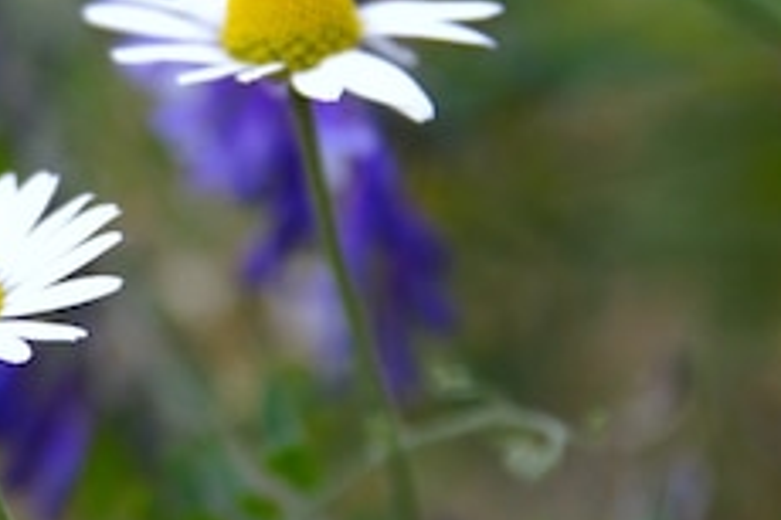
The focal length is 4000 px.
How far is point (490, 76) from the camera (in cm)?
38.6
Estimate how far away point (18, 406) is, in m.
0.32
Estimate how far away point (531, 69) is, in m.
0.38
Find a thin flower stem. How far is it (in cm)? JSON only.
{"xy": [388, 433], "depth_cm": 23.7}
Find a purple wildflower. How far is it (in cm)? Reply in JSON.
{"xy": [276, 178], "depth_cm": 29.7}
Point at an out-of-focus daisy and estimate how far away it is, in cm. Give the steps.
Pixel: (276, 22)
Edges: (89, 5), (490, 45)
Span in the image = √((490 − 89)² + (45 − 5)²) = 403 px
Physical span ≈ 2.2 cm
Distance from the camera = focal length × physical span ÷ span in the image = 4000 × 2.2 ÷ 403 = 21.8 cm
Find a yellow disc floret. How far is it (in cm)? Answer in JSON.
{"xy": [290, 8], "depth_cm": 22.2}
